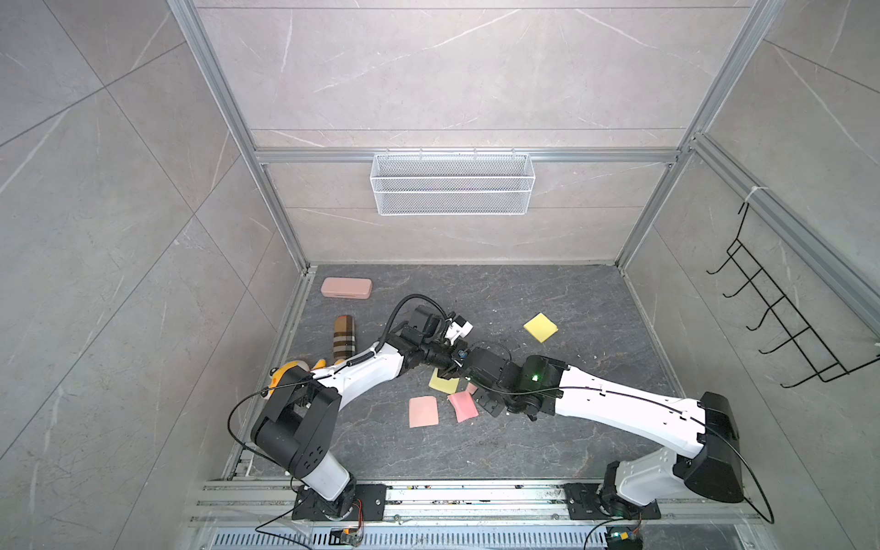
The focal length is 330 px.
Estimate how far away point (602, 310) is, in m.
1.11
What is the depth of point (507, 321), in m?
1.07
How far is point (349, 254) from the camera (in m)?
1.24
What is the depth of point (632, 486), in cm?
59.4
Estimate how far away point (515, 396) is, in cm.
52.7
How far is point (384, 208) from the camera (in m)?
0.98
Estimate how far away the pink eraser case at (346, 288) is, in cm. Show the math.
True size ≈ 17.8 cm
Endpoints: (321, 288), (372, 288)
Size in the image = 372 - 321 = 51 px
Depth = focal length * true size / size in the image = 330 * 17.8 / 51 = 115.2 cm
